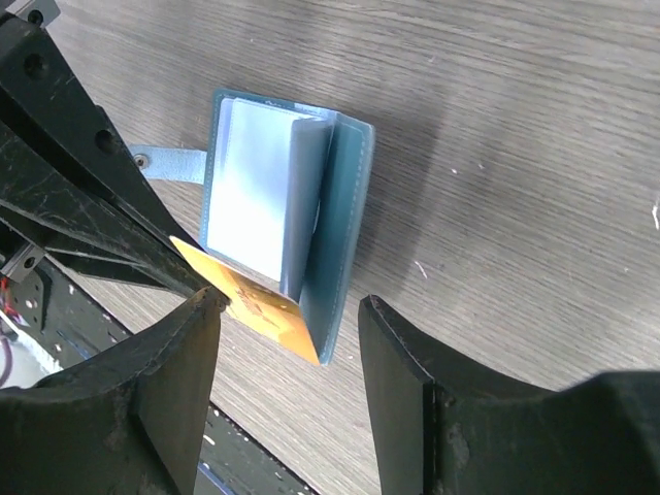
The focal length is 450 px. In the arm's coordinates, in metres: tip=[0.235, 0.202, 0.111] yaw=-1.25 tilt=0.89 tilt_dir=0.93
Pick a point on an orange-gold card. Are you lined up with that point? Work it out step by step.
Orange-gold card: pixel (257, 315)
Spot straight below the gripper: (403, 252)
Gap right in the image ≈ -0.020 m
Gap up in the image ≈ -0.012 m
Image right, in the arm's axes = (cos(yaw), sin(yaw)) = (cos(-1.25), sin(-1.25)) = (0.315, -0.949)
Image up, in the arm's axes = (-sin(yaw), cos(yaw)) = (0.949, 0.315)
Move = gap right * image right + gap up * image up = -0.020 * (0.315, -0.949) + (-0.012) * (0.949, 0.315) = (-0.018, 0.015) m
New position = tip + move = (0.235, 0.202) + (-0.018, 0.015) = (0.217, 0.217) m
Length of the move = sqrt((-0.018)^2 + 0.015^2) = 0.023 m
Lined up (within 0.02 m)? 0.023 >= 0.02, so no
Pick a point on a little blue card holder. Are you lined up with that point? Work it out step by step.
Little blue card holder: pixel (257, 216)
Spot straight below the gripper: (403, 252)
Gap right in the image ≈ -0.082 m
Gap up in the image ≈ 0.014 m
Image right, in the arm's axes = (cos(yaw), sin(yaw)) = (cos(-1.25), sin(-1.25)) = (0.315, -0.949)
Image up, in the arm's axes = (-sin(yaw), cos(yaw)) = (0.949, 0.315)
Move = gap right * image right + gap up * image up = -0.082 * (0.315, -0.949) + 0.014 * (0.949, 0.315) = (-0.013, 0.082) m
New position = tip + move = (0.235, 0.202) + (-0.013, 0.082) = (0.222, 0.284) m
Length of the move = sqrt((-0.013)^2 + 0.082^2) = 0.083 m
Lined up (within 0.02 m)? 0.083 >= 0.02, so no
